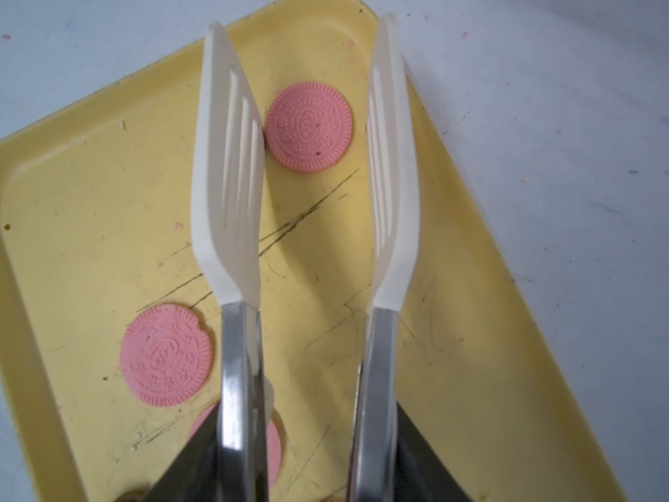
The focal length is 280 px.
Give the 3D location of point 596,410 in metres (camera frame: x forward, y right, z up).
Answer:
(0.139, 0.117, -0.067)

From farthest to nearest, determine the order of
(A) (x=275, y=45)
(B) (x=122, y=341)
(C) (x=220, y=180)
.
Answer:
(A) (x=275, y=45)
(B) (x=122, y=341)
(C) (x=220, y=180)

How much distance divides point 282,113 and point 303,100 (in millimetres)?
12

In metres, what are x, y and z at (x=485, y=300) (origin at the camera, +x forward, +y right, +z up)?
(0.137, 0.068, -0.021)

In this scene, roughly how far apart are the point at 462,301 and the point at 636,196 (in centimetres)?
9.7

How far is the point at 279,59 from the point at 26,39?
5.60 inches

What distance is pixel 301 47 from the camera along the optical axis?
14.3 cm

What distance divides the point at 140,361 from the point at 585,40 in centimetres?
26.3

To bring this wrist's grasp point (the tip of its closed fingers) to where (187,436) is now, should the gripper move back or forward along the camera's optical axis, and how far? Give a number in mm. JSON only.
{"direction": "forward", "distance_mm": 23}

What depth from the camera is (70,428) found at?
12.0 cm

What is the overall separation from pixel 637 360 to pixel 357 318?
128 millimetres

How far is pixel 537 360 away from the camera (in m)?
0.130

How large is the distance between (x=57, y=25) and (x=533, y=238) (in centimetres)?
27.1

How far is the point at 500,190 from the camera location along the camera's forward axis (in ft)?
0.478

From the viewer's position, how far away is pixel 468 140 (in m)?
0.147

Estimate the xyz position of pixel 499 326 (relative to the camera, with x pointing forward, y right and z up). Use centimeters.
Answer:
(13.6, 7.4, -3.2)

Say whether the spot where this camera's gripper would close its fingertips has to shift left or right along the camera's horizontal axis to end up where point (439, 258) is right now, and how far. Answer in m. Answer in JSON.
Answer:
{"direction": "right", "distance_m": 0.058}

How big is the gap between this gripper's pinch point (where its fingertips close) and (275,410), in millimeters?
41

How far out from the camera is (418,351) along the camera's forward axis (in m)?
0.133

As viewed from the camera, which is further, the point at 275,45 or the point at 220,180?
the point at 275,45

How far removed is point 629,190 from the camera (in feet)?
0.490

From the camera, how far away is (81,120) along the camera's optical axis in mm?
129

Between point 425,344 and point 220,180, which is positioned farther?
point 425,344

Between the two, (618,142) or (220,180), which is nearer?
(220,180)

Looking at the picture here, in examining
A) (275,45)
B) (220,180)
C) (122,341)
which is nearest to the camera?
(220,180)

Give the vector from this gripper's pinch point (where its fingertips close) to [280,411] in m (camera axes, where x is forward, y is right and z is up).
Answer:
(0.032, -0.016, -0.018)

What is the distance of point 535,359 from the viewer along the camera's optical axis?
131 mm
